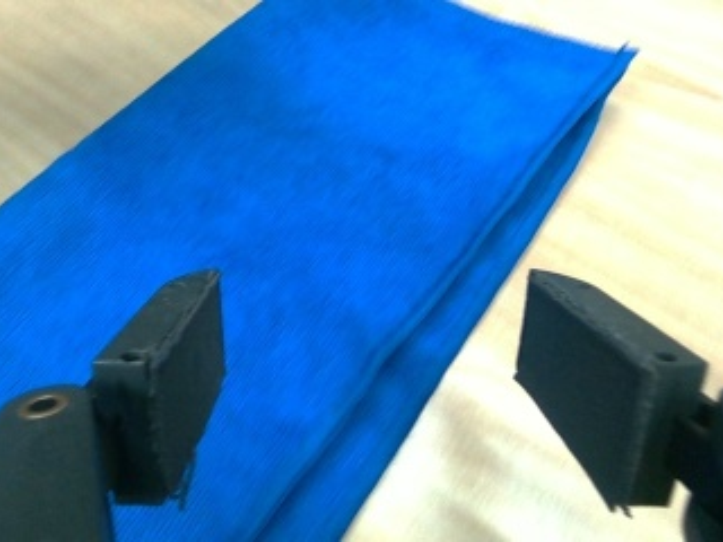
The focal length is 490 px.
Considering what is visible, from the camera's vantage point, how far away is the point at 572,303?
0.09m

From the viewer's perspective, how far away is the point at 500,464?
13.4 cm

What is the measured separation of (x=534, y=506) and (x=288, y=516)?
6.4 centimetres

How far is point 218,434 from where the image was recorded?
0.14 metres

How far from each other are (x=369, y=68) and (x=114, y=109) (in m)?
0.11

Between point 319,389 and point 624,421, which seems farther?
point 319,389

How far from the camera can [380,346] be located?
148 millimetres

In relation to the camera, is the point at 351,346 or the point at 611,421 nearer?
the point at 611,421

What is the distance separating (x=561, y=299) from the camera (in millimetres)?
88

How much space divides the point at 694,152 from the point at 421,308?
0.12 m

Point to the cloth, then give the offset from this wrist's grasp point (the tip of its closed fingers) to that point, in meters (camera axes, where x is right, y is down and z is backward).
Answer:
(306, 193), offset (-0.022, -0.034, -0.063)

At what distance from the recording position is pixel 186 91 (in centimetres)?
20.4

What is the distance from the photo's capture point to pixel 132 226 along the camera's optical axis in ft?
0.56

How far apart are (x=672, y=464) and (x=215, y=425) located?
109mm

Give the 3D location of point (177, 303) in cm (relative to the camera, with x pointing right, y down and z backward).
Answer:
(-3.1, 0.6, -8.2)

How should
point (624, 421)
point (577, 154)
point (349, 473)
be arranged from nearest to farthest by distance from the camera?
point (624, 421) → point (349, 473) → point (577, 154)

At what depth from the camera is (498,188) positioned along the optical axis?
0.574ft

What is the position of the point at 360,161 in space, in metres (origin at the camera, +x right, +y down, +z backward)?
(-0.001, -0.041, -0.182)
